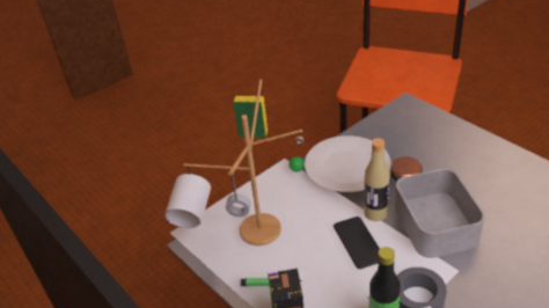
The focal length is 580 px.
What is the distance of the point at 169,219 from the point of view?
1355 mm

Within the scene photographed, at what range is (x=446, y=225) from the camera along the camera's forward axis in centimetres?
140.2

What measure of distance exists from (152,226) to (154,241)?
0.087 metres

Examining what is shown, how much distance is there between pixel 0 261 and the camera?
2.340 m

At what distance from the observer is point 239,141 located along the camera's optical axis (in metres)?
2.797

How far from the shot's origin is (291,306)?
1146 mm

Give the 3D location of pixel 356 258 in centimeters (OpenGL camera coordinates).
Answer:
(19.2, -24.4, -134.1)

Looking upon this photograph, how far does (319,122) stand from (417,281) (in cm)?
166.6

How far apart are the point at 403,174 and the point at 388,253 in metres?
0.489

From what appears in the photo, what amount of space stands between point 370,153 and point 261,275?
0.502m

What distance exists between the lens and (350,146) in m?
1.660

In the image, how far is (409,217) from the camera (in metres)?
1.351

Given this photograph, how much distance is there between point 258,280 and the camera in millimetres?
1308

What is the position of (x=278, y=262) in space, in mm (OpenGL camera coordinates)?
(11, -255, -1366)
